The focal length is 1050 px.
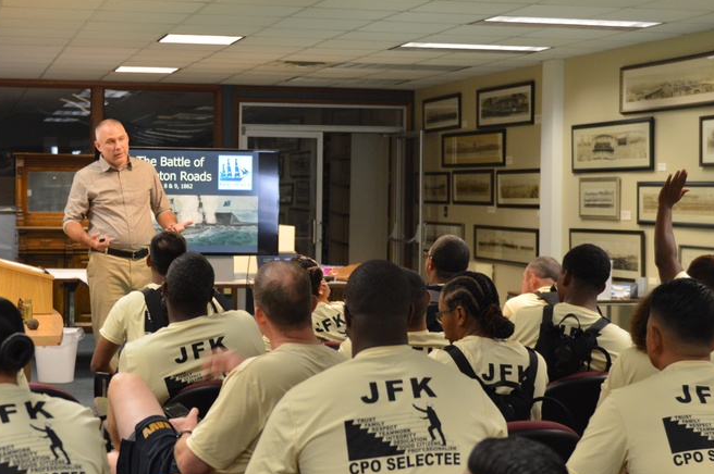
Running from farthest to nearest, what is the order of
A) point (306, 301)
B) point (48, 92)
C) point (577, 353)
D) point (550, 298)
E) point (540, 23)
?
1. point (48, 92)
2. point (540, 23)
3. point (550, 298)
4. point (577, 353)
5. point (306, 301)

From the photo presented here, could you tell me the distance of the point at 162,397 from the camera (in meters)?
3.48

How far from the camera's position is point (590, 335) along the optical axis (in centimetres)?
393

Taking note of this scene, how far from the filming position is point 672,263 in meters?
4.10

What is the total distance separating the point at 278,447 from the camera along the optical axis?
2273 mm

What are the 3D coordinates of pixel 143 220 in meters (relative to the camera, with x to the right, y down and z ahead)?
(-1.32, -0.10, 6.42)

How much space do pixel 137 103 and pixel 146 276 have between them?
7218 mm

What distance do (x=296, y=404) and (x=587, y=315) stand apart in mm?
1994

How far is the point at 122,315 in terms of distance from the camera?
14.4 feet

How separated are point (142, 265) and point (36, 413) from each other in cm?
411

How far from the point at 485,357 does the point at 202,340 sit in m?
0.95

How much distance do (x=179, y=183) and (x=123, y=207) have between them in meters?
2.83

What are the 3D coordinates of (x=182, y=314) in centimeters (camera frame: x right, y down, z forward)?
(-60, 27, 355)

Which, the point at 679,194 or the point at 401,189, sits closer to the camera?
the point at 679,194

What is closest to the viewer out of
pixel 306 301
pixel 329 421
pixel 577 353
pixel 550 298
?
pixel 329 421

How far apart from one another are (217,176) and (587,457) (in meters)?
7.14

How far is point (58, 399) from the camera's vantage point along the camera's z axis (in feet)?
7.52

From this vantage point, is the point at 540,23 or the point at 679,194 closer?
the point at 679,194

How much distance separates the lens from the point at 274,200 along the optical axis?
924 cm

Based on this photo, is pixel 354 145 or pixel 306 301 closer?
pixel 306 301

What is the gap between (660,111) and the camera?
357 inches

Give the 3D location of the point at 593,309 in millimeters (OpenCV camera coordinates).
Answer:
(919, 281, 4110)

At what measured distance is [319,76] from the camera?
39.4 ft
